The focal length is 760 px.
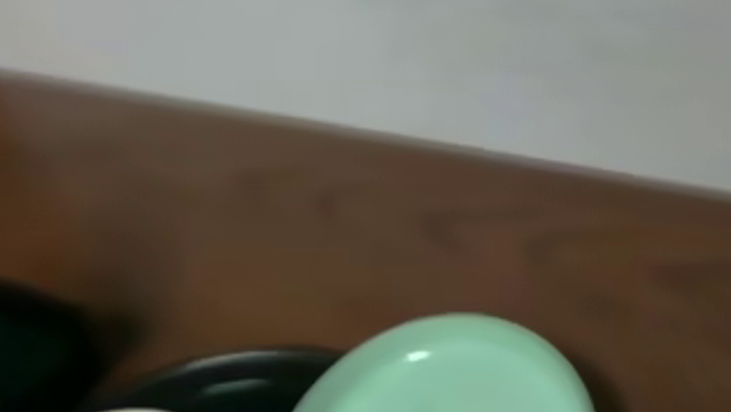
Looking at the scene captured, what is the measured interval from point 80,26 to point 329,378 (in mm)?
577

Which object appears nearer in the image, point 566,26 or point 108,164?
point 566,26

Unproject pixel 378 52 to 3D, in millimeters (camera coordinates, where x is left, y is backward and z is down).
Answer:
(-13, -658, -131)

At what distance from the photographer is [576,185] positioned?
61.1 centimetres

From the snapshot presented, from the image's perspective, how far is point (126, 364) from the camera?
0.568 m

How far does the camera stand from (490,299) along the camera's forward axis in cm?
53.3

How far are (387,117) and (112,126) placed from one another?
335mm

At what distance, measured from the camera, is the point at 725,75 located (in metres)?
0.500

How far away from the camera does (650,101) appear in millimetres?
544

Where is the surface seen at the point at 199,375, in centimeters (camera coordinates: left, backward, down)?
(10.8, -51.7, 11.3)

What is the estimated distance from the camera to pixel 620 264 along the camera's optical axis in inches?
20.85

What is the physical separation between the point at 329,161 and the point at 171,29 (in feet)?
0.704

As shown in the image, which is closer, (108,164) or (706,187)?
(706,187)

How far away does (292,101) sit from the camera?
75.9 centimetres

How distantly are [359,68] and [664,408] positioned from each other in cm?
39.6

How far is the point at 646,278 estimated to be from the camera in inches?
20.20

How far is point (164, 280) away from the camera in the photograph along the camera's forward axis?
2.088 feet

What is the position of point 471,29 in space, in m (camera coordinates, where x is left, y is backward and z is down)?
(-0.084, -0.590, -0.137)

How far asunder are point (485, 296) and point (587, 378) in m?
0.104

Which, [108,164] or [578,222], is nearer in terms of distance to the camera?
[578,222]

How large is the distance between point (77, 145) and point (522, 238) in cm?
51.1
